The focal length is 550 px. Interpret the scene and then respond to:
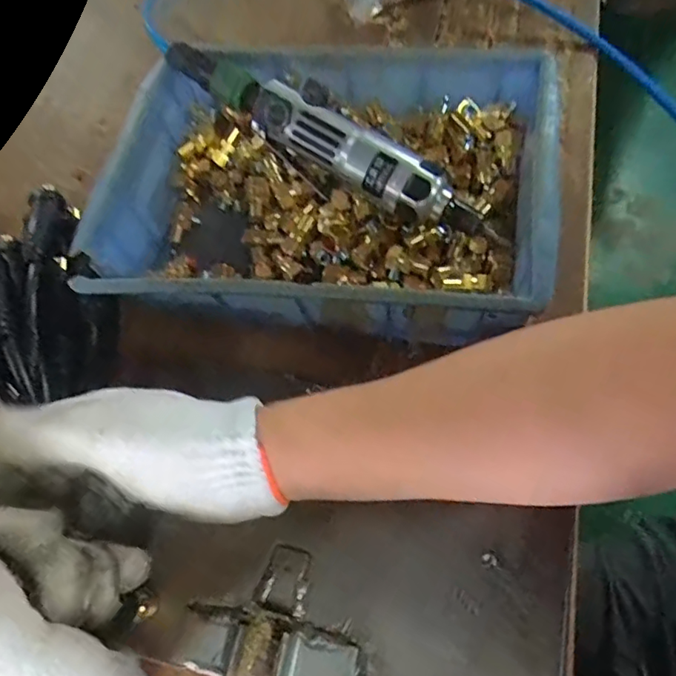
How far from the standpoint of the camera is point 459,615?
30.5 centimetres

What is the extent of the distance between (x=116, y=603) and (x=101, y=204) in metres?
0.242

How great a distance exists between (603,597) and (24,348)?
476 mm

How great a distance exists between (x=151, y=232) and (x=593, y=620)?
1.526 ft

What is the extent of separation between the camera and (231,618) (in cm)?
30.9

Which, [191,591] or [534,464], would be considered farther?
[191,591]

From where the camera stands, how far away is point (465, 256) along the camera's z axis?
37.7cm

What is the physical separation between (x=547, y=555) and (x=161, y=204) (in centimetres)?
35.8

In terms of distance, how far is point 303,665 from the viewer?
0.964ft

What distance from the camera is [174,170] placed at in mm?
432

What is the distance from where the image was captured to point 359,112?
1.385 ft

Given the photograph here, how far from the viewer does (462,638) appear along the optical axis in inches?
11.82

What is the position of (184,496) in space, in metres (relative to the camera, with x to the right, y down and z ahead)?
(-0.073, 0.076, 0.260)

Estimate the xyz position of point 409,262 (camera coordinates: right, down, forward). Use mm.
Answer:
(49, -52, 376)

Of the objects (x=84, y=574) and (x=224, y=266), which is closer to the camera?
(x=84, y=574)

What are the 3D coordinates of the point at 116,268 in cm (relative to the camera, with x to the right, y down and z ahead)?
(-14.7, -4.6, 36.2)

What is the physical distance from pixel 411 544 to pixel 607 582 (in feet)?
0.774

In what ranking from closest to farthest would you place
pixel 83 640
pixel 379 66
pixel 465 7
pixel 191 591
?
1. pixel 83 640
2. pixel 191 591
3. pixel 379 66
4. pixel 465 7

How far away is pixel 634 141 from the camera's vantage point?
1.121m

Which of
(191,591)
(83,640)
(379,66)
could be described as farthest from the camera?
(379,66)

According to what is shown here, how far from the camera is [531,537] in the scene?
0.307m

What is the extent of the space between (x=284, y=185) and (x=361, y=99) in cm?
8.9

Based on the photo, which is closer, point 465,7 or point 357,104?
point 357,104
